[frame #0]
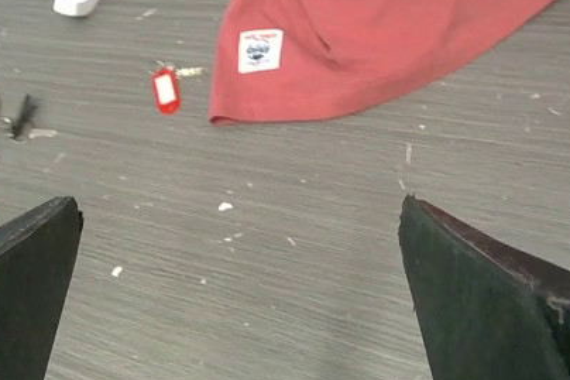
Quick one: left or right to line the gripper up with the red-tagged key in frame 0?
left

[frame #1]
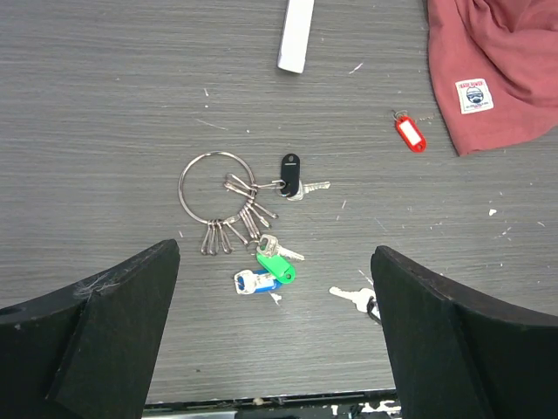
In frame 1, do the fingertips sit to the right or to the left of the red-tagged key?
left

